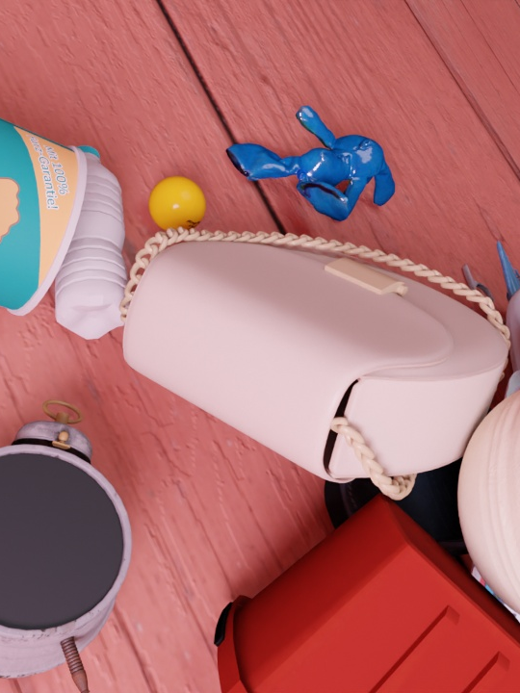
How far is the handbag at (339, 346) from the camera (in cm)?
54.8
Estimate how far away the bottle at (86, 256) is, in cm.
55.4
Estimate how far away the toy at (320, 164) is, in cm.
76.5
